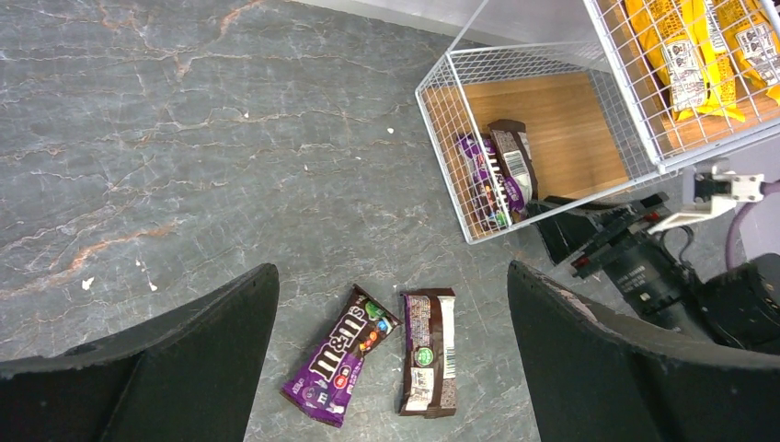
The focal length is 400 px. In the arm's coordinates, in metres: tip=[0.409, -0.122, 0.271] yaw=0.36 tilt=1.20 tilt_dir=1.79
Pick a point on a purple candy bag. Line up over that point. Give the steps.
Purple candy bag: at (317, 390)
Spot straight below the gripper: (298, 313)
Gap right in the picture: about 0.017 m
Gap up in the picture: about -0.067 m
Picture right, in the arm's axes = (cos(yaw), sin(yaw)) = (cos(0.36), sin(0.36)) = (0.936, 0.352)
Picture up, in the arm's axes = (-sin(yaw), cos(yaw)) = (-0.352, 0.936)
Move = gap right * picture right + gap up * picture up = 0.017 * (0.936, 0.352) + (-0.067) * (-0.352, 0.936) = (0.039, -0.057) m
Goal = tip + move = (0.409, -0.122) + (0.039, -0.057) = (0.448, -0.179) m
Length of the move = sqrt(0.039^2 + (-0.057)^2) = 0.069 m
Lined up before the move (within 0.02 m)? 0.069 >= 0.02, so no
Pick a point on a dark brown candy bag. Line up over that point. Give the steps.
Dark brown candy bag: at (429, 304)
Spot straight below the gripper: (298, 313)
Gap right in the picture: about 0.129 m
Gap up in the picture: about 0.011 m
Picture right, in the arm's axes = (cos(yaw), sin(yaw)) = (cos(0.36), sin(0.36)) = (0.936, 0.352)
Picture up, in the arm's axes = (-sin(yaw), cos(yaw)) = (-0.352, 0.936)
Move = gap right * picture right + gap up * picture up = 0.129 * (0.936, 0.352) + 0.011 * (-0.352, 0.936) = (0.117, 0.056) m
Goal = tip + move = (0.409, -0.122) + (0.117, 0.056) = (0.526, -0.066) m
Length of the move = sqrt(0.117^2 + 0.056^2) = 0.130 m
Lined up before the move (within 0.02 m)? 0.130 >= 0.02, so no
